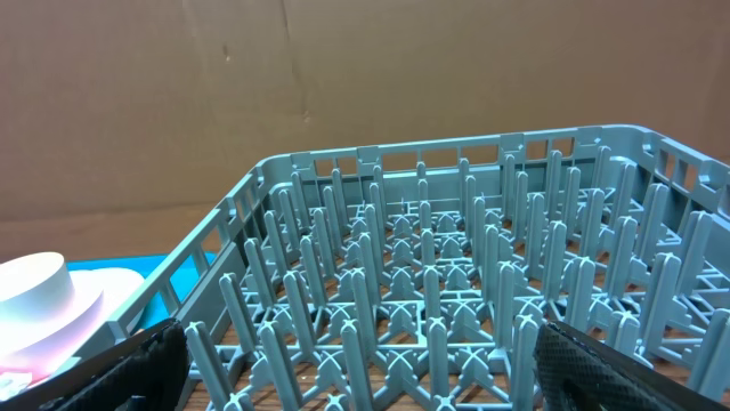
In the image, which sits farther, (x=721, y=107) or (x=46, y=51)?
(x=46, y=51)

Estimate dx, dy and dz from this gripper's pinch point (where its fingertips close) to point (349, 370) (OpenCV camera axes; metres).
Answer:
(-0.007, 0.071, 0.139)

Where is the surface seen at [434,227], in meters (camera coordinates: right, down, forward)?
(0.092, 0.030, 0.470)

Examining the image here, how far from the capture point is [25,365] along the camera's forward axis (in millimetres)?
307

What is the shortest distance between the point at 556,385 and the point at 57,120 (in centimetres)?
79.6

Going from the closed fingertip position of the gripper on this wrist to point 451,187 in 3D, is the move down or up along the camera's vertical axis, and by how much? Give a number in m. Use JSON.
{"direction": "up", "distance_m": 0.056}

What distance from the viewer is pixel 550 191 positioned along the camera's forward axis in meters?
0.45

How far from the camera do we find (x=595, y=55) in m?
0.52

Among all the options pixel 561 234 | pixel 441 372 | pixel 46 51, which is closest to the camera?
pixel 441 372

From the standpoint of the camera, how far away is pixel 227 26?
538mm

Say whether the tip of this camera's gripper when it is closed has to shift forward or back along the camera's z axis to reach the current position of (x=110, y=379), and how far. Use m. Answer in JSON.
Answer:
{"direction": "back", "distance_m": 0.029}

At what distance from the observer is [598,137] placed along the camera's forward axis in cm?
45.9

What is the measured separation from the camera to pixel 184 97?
0.59 metres

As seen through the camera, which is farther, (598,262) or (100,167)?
(100,167)

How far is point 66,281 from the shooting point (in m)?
0.33

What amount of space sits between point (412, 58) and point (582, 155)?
0.27 meters

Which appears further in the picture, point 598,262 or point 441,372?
point 598,262

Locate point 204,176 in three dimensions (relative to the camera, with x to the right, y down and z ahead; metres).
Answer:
(-0.273, -0.048, 0.641)

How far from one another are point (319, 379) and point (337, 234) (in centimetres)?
20.5

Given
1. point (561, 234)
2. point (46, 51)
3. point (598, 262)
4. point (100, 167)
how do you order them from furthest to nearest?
point (100, 167), point (46, 51), point (598, 262), point (561, 234)

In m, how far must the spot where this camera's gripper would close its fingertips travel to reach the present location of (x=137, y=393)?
0.05

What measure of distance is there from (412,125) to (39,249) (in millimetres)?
640

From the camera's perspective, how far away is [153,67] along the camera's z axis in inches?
22.46

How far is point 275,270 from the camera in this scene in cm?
42.6

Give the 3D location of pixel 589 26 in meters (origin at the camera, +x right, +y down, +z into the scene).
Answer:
(0.312, -0.243, 0.503)

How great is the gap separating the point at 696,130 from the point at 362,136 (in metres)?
0.50

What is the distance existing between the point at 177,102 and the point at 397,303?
1.581 ft
